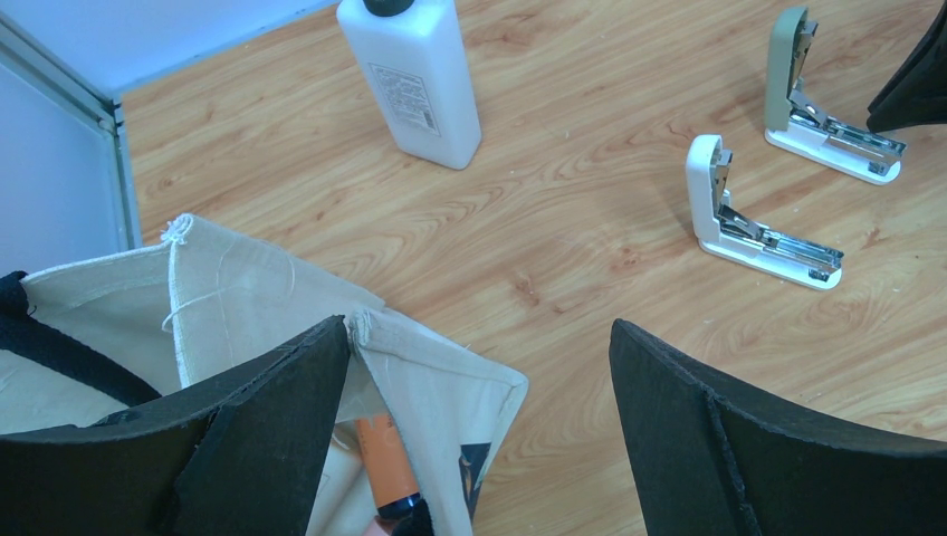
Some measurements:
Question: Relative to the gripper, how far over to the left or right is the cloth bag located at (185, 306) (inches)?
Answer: Left by 3.5 inches

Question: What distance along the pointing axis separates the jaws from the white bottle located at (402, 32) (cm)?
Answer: 23.8 centimeters

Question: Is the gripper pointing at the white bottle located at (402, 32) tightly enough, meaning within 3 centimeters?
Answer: No

